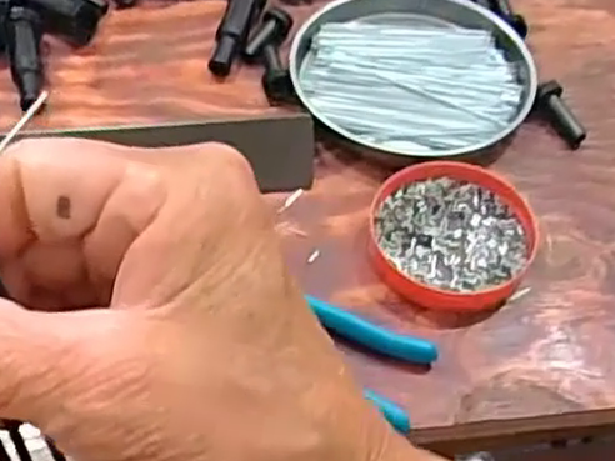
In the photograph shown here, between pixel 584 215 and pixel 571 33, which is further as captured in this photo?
pixel 571 33

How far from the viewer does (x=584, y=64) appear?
21.79 inches

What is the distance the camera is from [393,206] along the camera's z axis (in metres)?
0.46

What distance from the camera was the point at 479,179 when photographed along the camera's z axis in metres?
0.47

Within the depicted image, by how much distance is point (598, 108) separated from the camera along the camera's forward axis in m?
0.53

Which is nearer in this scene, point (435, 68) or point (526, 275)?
point (526, 275)

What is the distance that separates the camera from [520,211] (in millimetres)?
463

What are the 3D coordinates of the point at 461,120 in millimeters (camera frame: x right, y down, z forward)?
(87, -62, 513)

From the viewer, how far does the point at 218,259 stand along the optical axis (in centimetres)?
18.0

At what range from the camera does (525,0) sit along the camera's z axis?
1.937 ft

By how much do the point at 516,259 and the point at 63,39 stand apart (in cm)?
30.0

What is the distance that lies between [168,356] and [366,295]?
0.27m

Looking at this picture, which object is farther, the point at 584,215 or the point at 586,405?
the point at 584,215

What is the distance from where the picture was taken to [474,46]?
54.8 centimetres

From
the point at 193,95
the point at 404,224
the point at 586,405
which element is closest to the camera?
the point at 586,405

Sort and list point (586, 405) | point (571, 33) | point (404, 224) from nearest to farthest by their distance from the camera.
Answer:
point (586, 405) < point (404, 224) < point (571, 33)

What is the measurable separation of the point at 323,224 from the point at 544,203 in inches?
4.79

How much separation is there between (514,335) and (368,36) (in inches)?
8.35

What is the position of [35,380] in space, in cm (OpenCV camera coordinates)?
(-5.2, 2.9, 16.9)

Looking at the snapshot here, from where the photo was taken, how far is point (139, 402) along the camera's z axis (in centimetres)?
16.7

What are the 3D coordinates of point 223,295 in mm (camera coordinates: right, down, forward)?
(-17, 13, 178)

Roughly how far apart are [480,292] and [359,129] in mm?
123

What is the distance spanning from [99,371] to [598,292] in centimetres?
33.5
